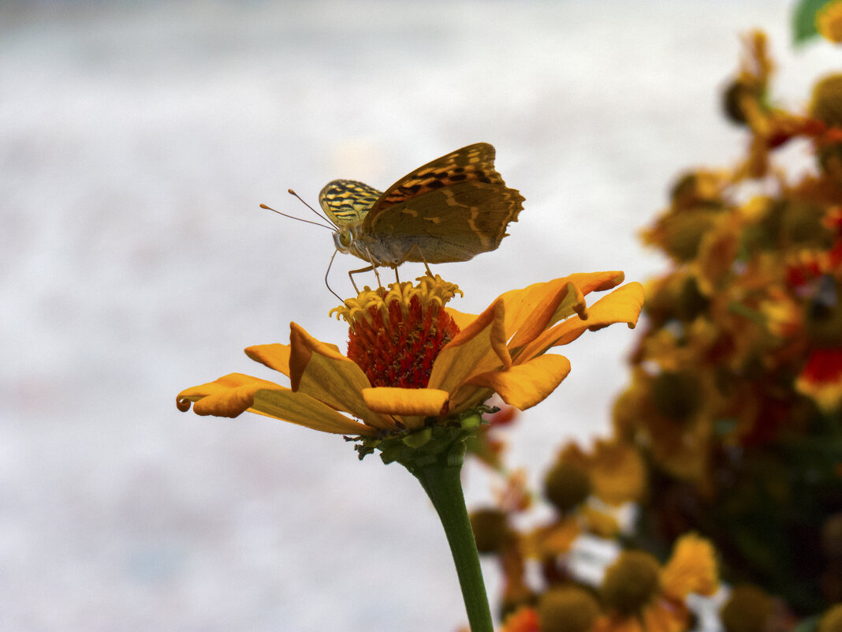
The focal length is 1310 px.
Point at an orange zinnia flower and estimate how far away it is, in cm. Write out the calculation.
Position in the image: (422, 357)
Edge pixels: (180, 407), (642, 302)
Span in pixels = √((642 − 180)² + (407 − 302)²) = 474 px
Actual span ≈ 9.5 cm
Depth = focal length × actual span / span in pixels = 1310 × 9.5 / 474 = 26.3 cm
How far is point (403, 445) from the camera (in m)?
0.264
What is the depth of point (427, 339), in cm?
28.3
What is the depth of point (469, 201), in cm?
28.7
